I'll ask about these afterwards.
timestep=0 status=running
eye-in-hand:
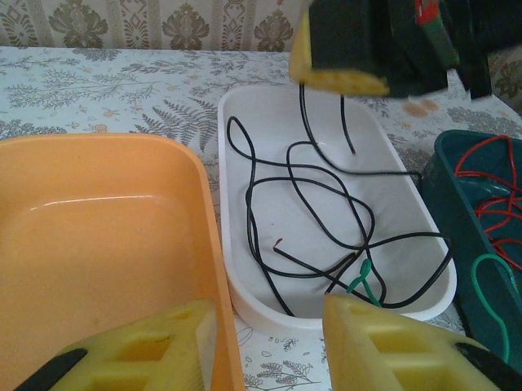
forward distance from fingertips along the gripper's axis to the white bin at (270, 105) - 28 cm.
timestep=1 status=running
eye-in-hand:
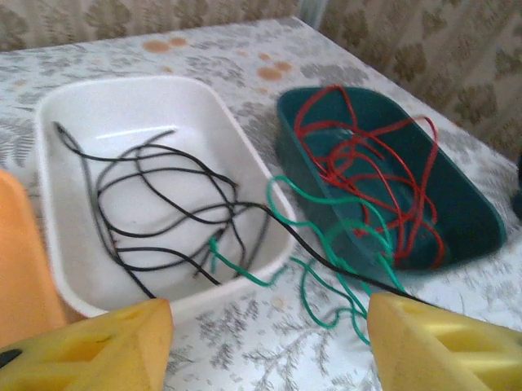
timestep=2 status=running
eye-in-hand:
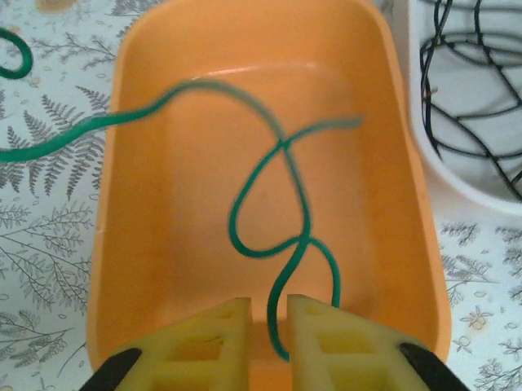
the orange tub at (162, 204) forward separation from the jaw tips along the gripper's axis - 12 cm.
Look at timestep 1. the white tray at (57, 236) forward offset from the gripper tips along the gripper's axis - 10 cm.
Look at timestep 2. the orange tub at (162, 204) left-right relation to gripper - Left.
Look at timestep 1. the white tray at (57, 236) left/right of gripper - Left.
